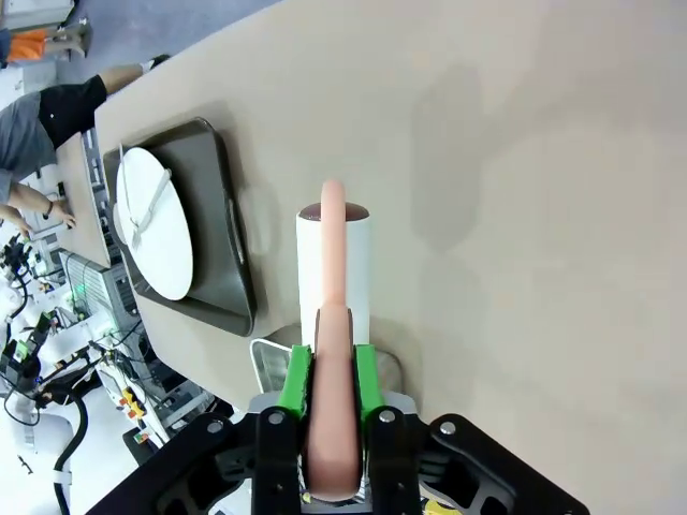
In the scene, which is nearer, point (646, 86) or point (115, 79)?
point (646, 86)

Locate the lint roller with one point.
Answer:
(334,263)

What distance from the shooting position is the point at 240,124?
40.6cm

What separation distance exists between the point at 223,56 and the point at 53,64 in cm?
480.0

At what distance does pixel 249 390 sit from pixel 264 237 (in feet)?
0.989

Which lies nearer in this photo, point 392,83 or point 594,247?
point 594,247

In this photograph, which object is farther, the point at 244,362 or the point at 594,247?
the point at 244,362

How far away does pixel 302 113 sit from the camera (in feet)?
1.154

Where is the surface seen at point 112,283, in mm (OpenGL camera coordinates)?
(-1016, -90, -1494)

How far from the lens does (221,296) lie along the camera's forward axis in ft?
1.803

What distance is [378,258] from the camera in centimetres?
36.1

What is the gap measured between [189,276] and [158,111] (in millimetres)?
253

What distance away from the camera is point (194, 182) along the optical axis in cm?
49.7

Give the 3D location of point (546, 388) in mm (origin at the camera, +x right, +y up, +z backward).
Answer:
(179, -111, -300)

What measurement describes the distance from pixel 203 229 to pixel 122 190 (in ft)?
0.774

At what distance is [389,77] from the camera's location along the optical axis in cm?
28.8

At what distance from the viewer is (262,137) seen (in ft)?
1.290

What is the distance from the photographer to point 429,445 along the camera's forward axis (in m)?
0.099
